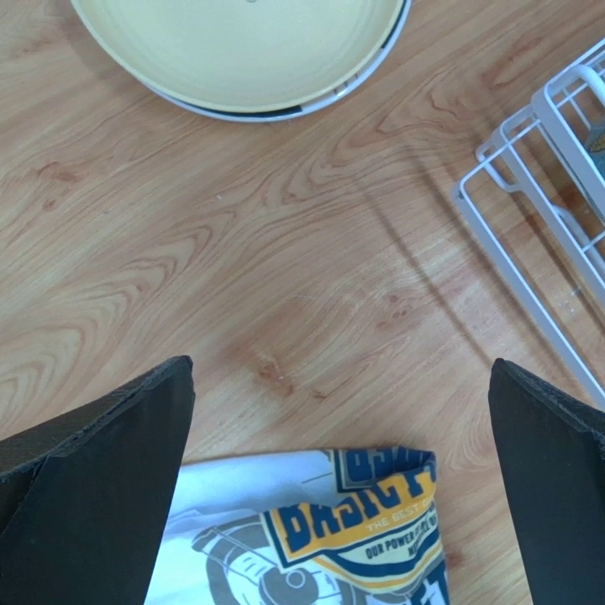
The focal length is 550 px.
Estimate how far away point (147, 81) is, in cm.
30.0
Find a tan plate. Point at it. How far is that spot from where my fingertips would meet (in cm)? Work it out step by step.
Where the fingertips would meet: pixel (341, 377), depth ≈ 14.9 cm
Tan plate: pixel (237, 55), depth ≈ 32.9 cm
Ahead = object depth - fingertip depth = 32.9 - 14.9 = 18.0 cm
Right of the fingertips ≈ -6.4 cm
Down from the fingertips ≈ -17.2 cm
Total distance = √(ahead² + right² + down²) = √(18.0² + (-6.4)² + (-17.2)²) = 25.7 cm
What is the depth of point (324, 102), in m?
0.324
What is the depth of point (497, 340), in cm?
36.2
